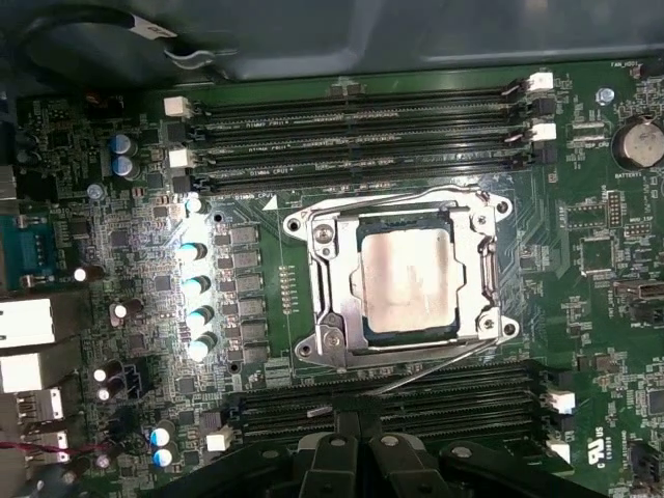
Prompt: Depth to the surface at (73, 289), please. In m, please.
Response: 0.168m

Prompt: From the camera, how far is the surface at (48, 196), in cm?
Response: 17.0cm

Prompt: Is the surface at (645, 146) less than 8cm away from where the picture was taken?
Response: No

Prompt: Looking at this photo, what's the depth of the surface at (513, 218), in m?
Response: 0.189m

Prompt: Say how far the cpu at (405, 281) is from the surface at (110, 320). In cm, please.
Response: 12.8cm

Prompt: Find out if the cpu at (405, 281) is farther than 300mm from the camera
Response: No

